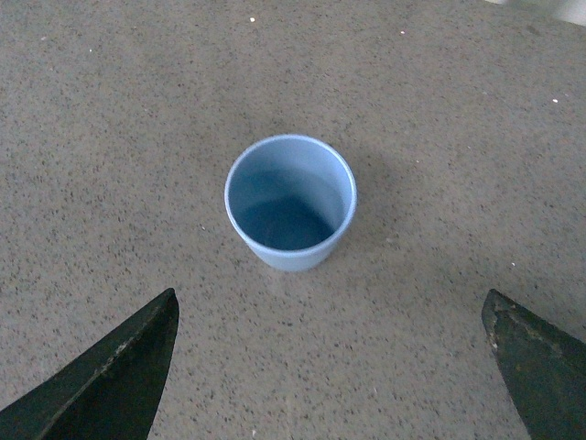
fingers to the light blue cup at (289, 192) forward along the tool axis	18cm
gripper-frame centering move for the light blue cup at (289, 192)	left by 1cm, down by 5cm
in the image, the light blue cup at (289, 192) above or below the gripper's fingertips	above
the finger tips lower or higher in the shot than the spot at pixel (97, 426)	higher
